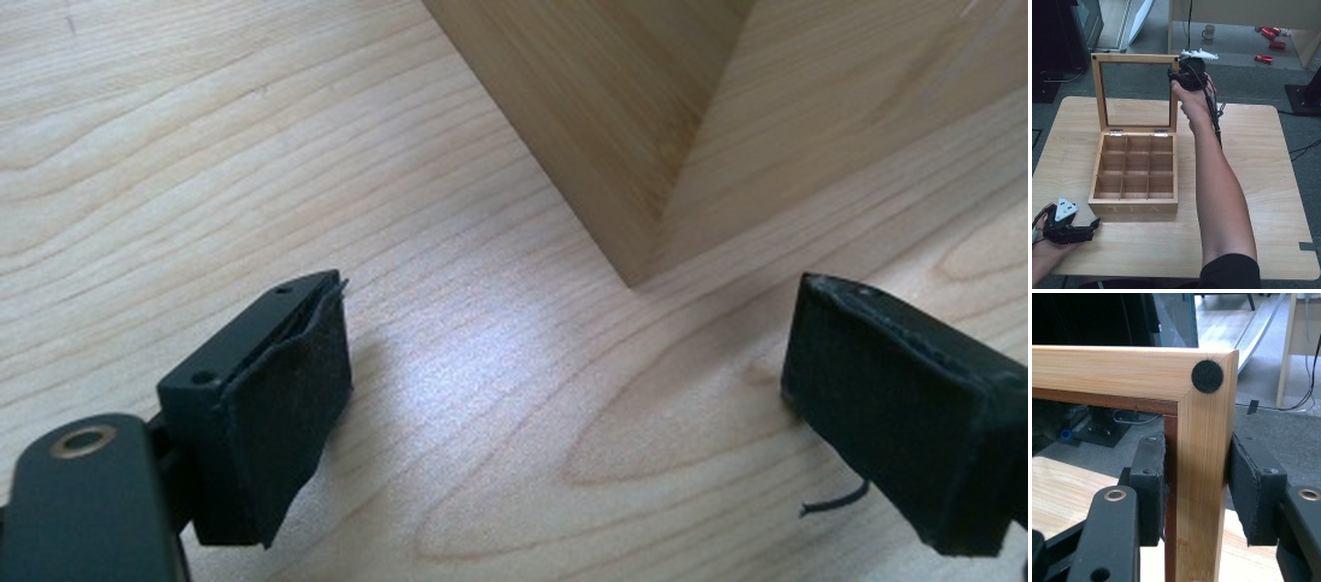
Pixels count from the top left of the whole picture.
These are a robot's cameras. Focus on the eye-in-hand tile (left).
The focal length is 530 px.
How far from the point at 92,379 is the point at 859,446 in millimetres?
133

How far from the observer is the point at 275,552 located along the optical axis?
0.09m

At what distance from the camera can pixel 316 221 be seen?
11.6 centimetres

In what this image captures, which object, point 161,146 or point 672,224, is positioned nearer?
point 672,224

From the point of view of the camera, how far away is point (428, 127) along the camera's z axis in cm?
12.8

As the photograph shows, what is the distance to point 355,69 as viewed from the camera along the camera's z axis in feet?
0.45

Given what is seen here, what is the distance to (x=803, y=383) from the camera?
3.40 inches

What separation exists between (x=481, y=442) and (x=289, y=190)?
72mm

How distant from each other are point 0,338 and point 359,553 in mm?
85

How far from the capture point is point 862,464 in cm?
7.5

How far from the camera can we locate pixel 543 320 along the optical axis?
10.5 centimetres

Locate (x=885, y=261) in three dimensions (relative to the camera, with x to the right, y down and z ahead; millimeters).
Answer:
(79, -7, 111)

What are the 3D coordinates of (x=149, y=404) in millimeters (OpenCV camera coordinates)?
(-69, 21, 98)

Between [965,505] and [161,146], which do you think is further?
[161,146]

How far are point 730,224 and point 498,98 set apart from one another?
0.06m

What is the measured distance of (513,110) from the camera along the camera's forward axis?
4.82 inches

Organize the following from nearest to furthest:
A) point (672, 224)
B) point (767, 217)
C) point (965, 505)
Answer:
point (965, 505) → point (672, 224) → point (767, 217)

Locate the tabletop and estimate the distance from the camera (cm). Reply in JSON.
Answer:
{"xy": [183, 146], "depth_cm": 12.6}
